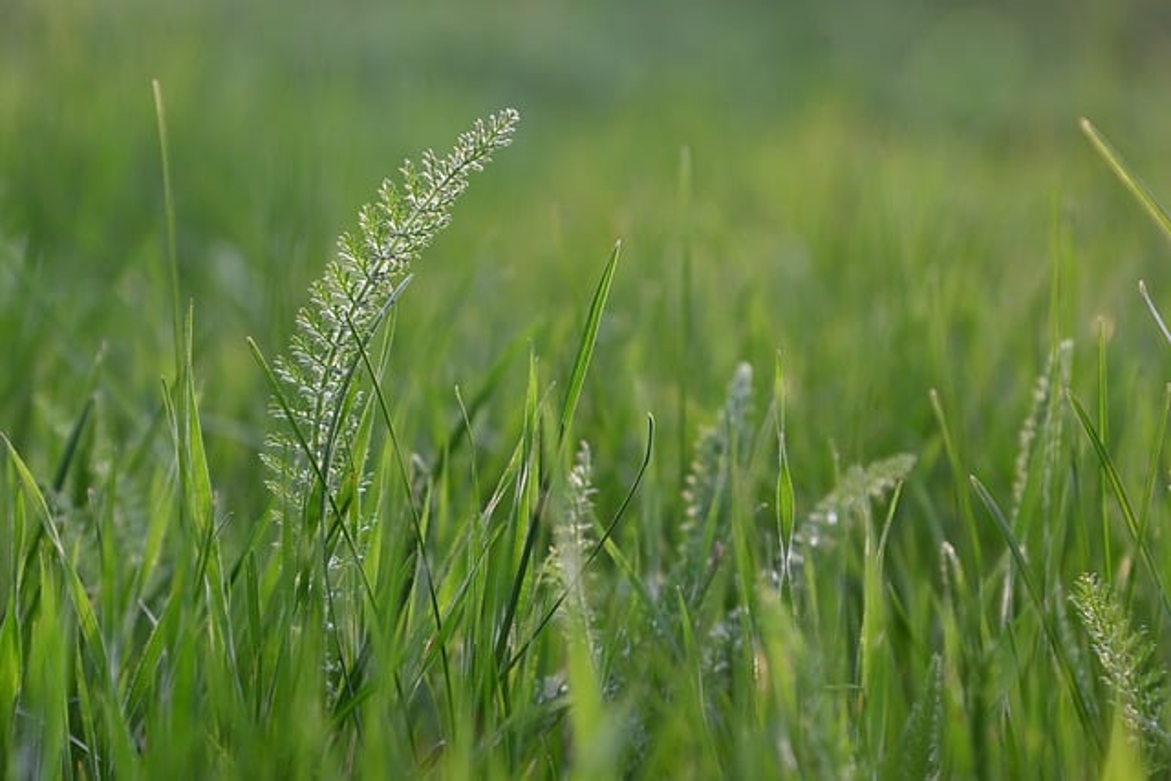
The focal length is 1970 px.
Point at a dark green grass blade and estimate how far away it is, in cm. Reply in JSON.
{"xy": [1043, 611], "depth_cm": 41.3}
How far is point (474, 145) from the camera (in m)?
0.382
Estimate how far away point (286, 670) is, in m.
0.382
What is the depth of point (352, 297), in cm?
38.7
